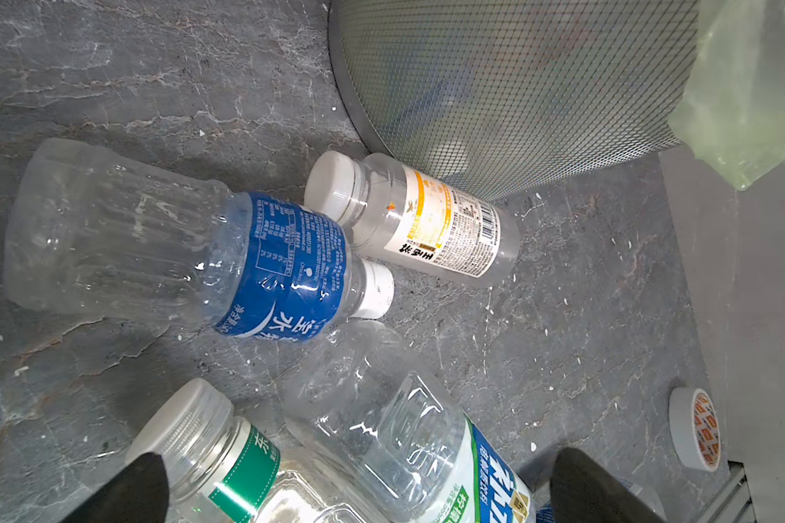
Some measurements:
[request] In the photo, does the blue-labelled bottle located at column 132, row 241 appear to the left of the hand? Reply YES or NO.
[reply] YES
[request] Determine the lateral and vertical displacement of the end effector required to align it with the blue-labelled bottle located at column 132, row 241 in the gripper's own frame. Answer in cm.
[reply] left: 8.0cm; up: 2.7cm
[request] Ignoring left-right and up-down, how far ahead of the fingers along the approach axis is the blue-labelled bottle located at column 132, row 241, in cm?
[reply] 6.7cm
